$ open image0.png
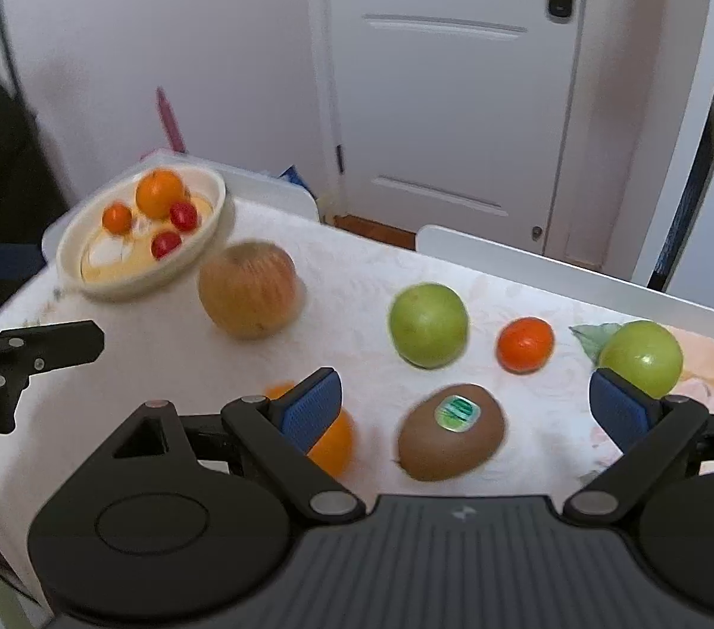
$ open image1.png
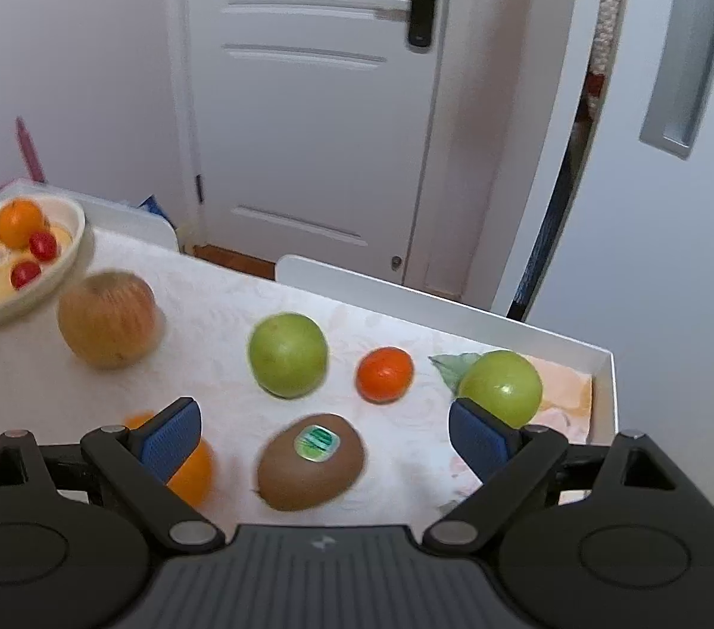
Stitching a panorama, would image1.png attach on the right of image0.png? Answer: yes
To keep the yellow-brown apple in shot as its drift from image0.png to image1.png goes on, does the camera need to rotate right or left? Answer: left
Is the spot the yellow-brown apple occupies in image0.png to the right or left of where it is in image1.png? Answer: right
